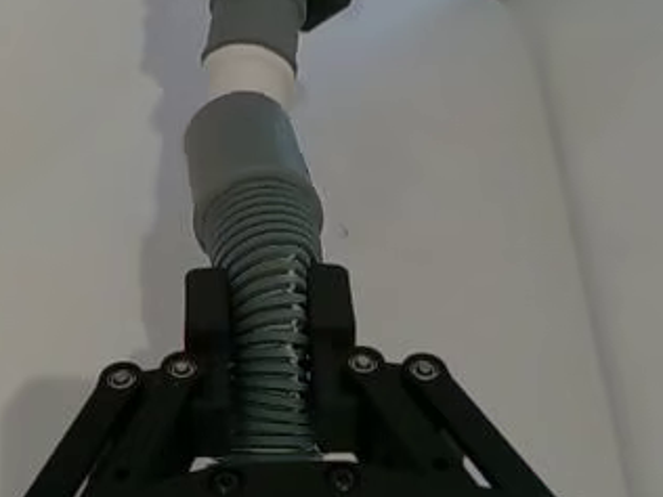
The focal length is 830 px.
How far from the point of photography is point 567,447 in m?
0.517

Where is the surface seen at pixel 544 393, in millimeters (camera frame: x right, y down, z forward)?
(127, 87, 525)

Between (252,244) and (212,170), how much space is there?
0.023 m

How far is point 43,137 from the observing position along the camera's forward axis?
0.326 metres

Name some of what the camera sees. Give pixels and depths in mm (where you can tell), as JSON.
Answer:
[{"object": "white band", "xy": [248, 76]}, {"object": "wider cuff", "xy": [248, 149], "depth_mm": 188}]

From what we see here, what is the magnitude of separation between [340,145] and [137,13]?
14.9 cm

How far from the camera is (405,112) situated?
1.868 ft

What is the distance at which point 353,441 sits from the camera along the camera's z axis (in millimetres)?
156

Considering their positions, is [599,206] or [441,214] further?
[599,206]

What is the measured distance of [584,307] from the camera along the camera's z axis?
0.608 meters

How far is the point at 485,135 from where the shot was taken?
633mm

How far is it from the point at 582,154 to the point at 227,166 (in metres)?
0.579

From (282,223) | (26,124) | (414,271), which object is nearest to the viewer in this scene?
(282,223)

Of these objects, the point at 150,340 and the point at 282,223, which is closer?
the point at 282,223

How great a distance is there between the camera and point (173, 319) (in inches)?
13.22

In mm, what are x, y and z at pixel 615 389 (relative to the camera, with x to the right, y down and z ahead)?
(194, 96, 602)

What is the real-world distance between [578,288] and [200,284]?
0.490 m

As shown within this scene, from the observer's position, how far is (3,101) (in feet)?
1.044
